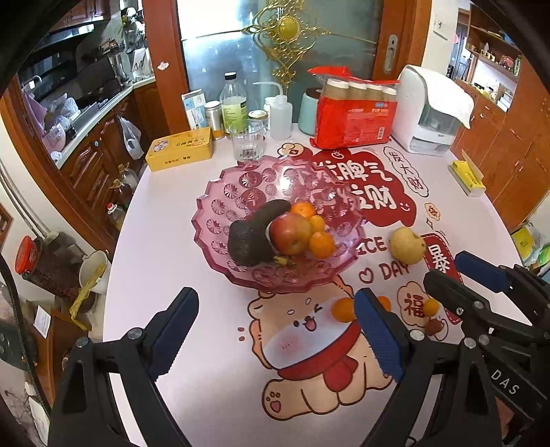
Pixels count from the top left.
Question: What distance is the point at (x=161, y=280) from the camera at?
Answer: 13.0 inches

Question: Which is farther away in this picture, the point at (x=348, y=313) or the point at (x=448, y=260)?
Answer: the point at (x=448, y=260)

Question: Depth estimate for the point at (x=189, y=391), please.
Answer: 9.0 inches

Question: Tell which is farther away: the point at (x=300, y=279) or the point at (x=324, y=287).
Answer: the point at (x=324, y=287)

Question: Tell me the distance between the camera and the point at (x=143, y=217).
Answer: 16.1 inches

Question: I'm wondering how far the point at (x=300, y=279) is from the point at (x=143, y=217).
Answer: 14.5 inches

